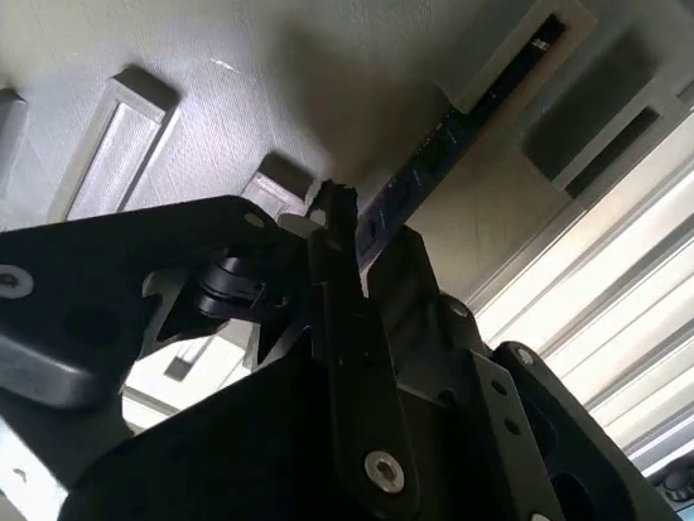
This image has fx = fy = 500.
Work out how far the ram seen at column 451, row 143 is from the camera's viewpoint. 0.136 meters
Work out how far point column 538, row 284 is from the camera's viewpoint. 0.189 meters
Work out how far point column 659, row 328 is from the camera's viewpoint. 0.199 meters
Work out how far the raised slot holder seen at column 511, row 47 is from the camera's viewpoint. 0.118 meters
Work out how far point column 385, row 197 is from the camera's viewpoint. 0.157 meters
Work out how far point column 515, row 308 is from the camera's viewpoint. 0.195 meters
